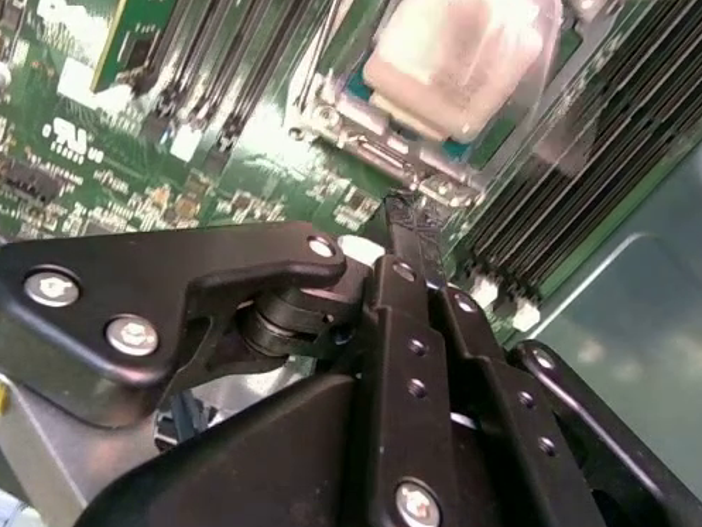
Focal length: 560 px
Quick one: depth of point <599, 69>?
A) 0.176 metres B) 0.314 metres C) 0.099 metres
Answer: A
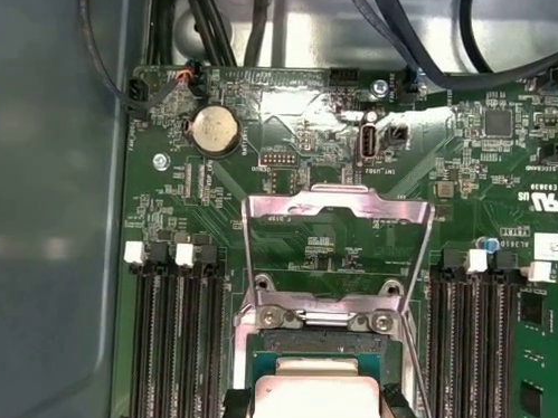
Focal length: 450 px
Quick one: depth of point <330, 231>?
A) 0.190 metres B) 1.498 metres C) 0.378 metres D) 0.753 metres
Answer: A
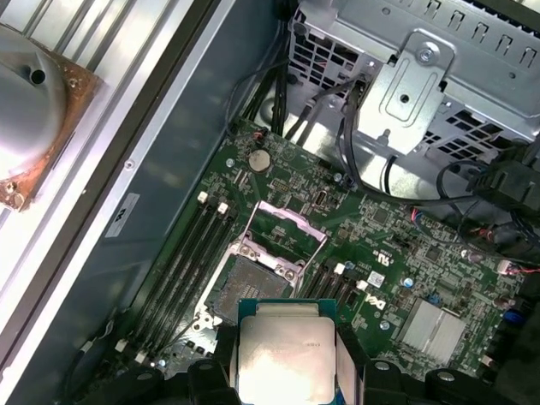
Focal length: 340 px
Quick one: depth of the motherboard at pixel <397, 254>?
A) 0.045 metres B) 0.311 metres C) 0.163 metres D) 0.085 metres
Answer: B
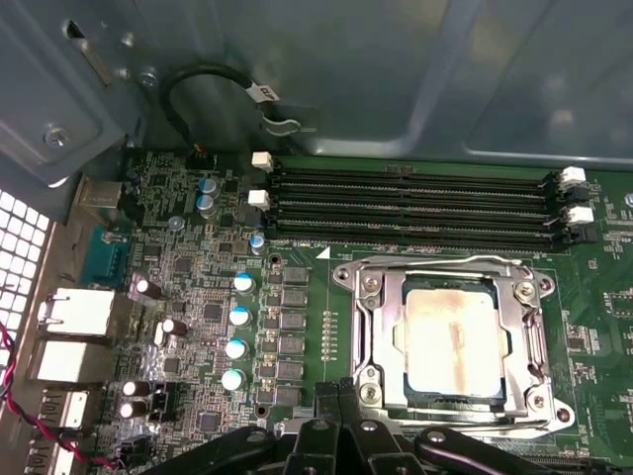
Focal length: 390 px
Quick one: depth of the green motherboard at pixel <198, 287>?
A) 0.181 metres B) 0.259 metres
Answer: A
